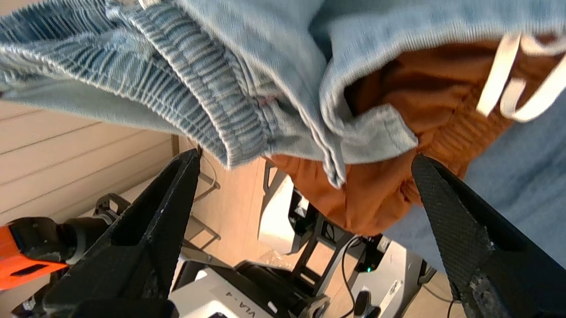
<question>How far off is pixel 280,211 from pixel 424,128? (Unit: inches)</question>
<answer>About 31.6 inches, straight-line.</answer>
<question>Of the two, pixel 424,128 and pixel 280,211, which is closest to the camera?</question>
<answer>Closer: pixel 424,128</answer>
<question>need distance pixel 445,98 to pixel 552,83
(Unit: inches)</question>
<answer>That's roughly 2.5 inches.</answer>
